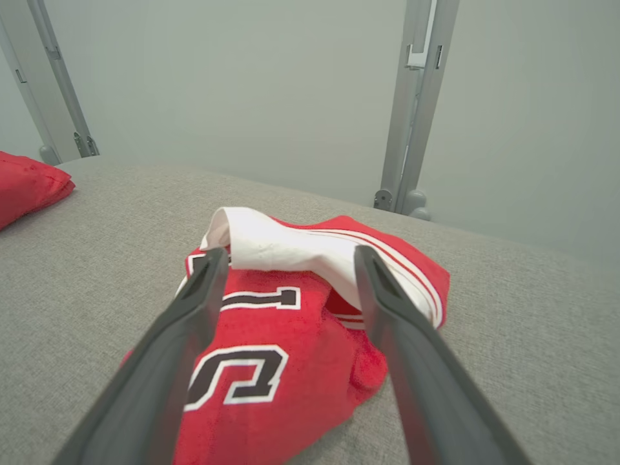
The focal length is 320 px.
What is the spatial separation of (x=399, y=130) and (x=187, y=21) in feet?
1.66

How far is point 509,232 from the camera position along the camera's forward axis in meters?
0.63

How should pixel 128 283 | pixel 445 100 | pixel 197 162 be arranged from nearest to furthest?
pixel 128 283, pixel 445 100, pixel 197 162

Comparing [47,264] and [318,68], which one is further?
[318,68]

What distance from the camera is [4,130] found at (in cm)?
79.2

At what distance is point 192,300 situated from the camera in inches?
3.17

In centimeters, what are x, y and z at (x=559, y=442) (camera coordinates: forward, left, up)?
(17.3, -13.0, -10.9)

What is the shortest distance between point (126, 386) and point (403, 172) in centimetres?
65.8

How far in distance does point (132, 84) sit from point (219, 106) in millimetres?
295

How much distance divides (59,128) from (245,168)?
66.9 cm

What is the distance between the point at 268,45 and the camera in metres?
0.62

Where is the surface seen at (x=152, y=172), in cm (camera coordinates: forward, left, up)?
(46.8, 24.0, 9.2)

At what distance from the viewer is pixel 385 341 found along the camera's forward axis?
84 millimetres

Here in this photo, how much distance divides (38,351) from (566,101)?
0.70 m

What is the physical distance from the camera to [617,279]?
0.29m

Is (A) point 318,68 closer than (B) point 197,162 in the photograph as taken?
Yes

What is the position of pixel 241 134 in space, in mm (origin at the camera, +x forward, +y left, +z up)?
(752, 162, 235)

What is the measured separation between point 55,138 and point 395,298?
1.22 m

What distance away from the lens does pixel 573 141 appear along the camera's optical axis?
1.698 ft

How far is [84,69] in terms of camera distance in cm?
85.5

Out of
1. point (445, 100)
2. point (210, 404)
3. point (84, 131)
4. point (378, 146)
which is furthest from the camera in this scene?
point (84, 131)

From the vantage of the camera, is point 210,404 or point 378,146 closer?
point 210,404

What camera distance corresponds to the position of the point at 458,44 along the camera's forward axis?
51.3cm
